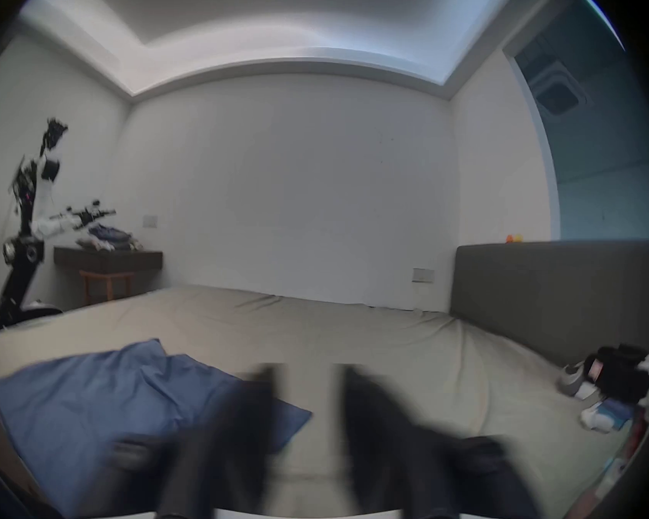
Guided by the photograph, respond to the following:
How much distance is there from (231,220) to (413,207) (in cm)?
129.3

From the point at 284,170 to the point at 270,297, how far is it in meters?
0.882

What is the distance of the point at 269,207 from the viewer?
144.4cm

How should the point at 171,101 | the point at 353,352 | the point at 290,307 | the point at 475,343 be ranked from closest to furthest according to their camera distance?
the point at 353,352 → the point at 475,343 → the point at 290,307 → the point at 171,101

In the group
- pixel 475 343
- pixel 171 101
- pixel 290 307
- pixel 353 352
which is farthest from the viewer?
pixel 171 101

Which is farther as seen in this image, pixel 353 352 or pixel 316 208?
pixel 316 208

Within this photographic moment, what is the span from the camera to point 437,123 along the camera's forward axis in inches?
57.45

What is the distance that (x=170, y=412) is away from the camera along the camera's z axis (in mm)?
270

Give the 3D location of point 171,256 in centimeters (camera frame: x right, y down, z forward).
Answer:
(-119.3, -3.8, 143.5)

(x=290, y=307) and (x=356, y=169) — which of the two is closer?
(x=290, y=307)

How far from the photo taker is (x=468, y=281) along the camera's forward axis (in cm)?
123.4

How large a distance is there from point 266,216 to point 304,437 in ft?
4.425

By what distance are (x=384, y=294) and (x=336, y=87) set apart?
1668 mm

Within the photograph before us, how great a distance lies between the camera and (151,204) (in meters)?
1.417

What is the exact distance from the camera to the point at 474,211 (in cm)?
129.5

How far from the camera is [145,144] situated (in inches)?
54.79

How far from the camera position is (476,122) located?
115.4 cm

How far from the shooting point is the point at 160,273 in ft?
4.709

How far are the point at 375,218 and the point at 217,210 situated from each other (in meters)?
1.116

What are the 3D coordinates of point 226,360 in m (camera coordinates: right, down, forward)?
(-0.269, 0.282, 0.525)

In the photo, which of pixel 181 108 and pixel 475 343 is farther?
pixel 181 108

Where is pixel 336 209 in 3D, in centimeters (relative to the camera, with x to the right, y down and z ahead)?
(8.5, -34.0, 145.6)

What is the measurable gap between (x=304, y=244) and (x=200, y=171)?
100.8 cm
